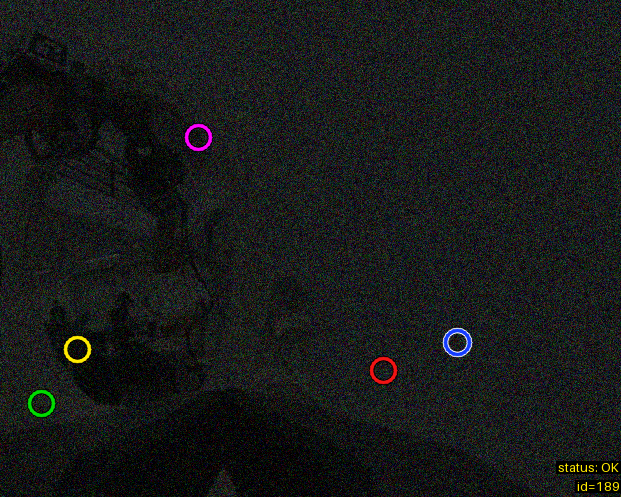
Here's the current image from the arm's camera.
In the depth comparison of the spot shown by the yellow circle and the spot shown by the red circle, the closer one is the spot shown by the red circle.
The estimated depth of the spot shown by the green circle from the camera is 0.262 meters.
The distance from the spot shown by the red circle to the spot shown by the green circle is 0.577 meters.
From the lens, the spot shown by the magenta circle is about 0.369 meters away.
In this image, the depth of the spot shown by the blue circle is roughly 0.342 meters.
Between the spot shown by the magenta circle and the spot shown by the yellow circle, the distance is 1.093 meters.
